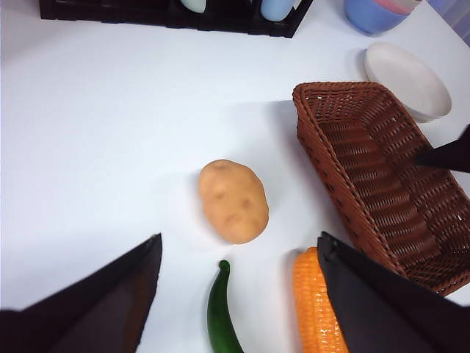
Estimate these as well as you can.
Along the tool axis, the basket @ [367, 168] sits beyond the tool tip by 337 millimeters.
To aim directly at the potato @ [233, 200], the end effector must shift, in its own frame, down.
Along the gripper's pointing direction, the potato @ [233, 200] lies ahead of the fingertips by 171 millimeters.
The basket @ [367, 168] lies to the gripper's right.
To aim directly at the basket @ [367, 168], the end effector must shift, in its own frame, down.
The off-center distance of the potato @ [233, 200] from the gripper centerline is 7 millimeters left.
